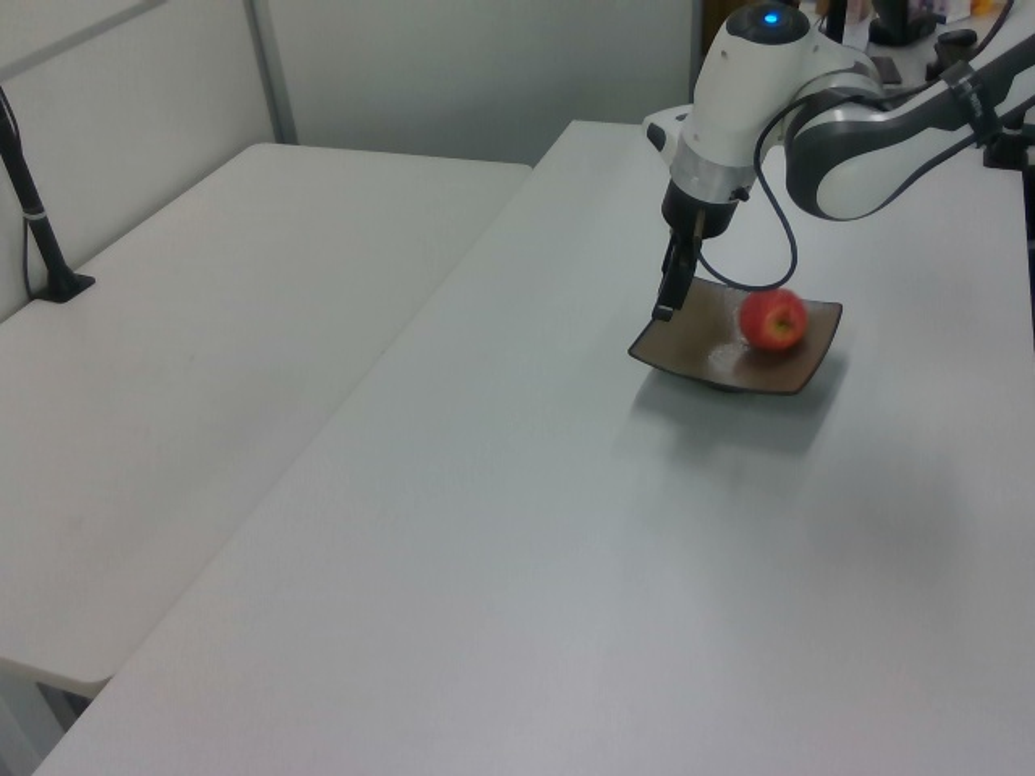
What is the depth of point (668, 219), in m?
1.030
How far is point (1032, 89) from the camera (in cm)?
80.4
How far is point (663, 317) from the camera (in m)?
1.097
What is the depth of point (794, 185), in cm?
88.0
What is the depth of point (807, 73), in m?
0.890
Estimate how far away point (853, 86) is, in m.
0.878
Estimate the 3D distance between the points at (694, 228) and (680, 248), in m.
0.030
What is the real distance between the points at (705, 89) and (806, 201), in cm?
13.9
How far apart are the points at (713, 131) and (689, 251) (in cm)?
15.0
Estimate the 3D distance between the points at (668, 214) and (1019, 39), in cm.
35.6
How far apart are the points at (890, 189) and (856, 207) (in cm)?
3.1
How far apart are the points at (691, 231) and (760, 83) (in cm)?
18.7
